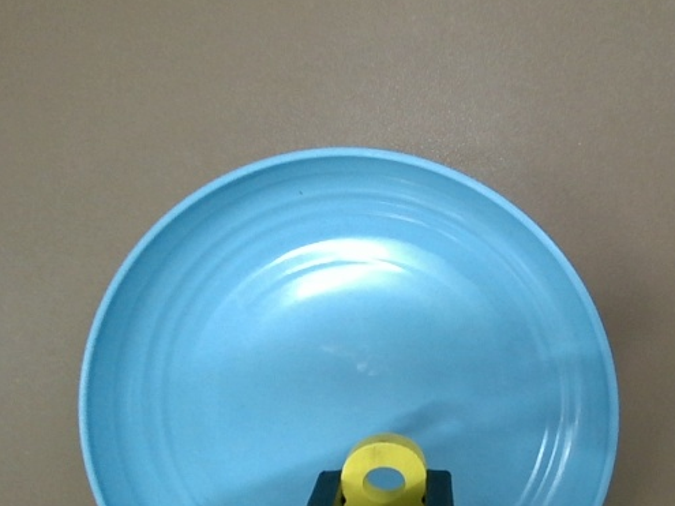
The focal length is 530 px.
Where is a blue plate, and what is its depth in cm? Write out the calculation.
Position in the image: (334, 296)
Opposite edges: (85, 359), (607, 347)
Size in pixels = sqrt((607 - 85)^2 + (359 - 347)^2) = 522 px
Physical size: about 18.5 cm
Depth = focal length * physical size / size in pixels = 530 * 18.5 / 522 = 18.8 cm
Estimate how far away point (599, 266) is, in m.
0.21
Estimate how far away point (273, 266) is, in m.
0.20
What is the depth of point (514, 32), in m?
0.20
